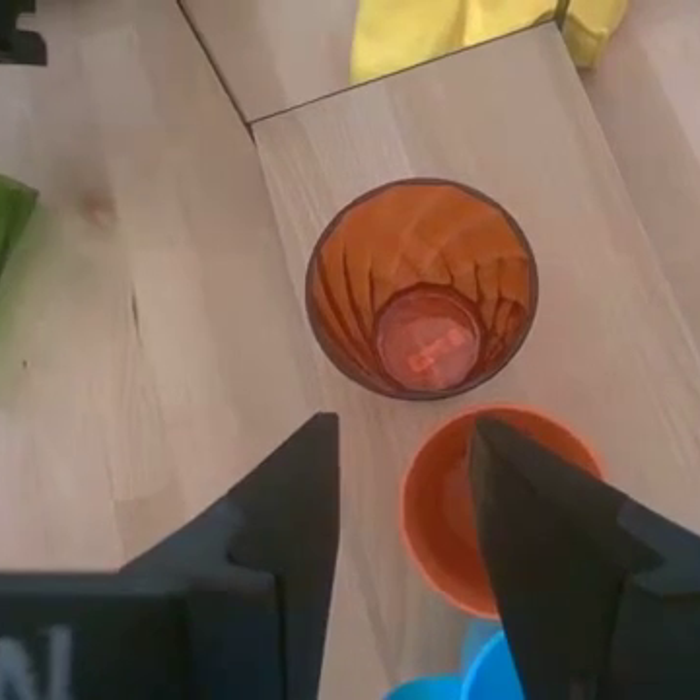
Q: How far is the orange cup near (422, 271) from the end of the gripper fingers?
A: 23.8 cm
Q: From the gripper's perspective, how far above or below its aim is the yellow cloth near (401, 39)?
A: 10.3 cm up
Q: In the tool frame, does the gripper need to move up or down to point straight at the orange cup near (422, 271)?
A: down
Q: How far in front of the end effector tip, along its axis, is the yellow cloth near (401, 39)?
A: 37.7 cm
